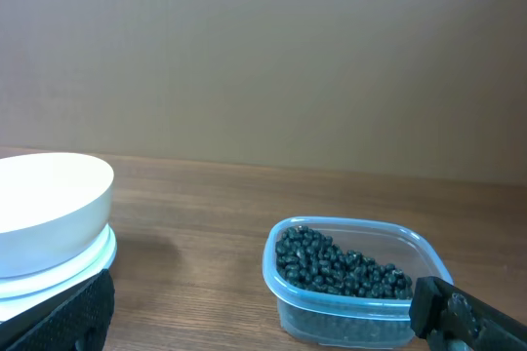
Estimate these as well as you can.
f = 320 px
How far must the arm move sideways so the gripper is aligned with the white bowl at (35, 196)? About 27.7 cm left, I think.
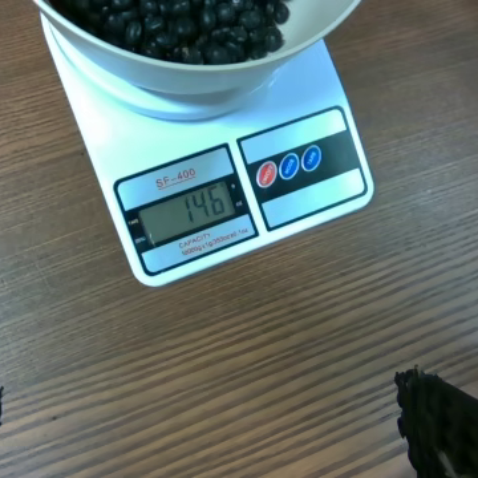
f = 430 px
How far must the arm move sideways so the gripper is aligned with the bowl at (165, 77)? About 1.7 cm left, I think.
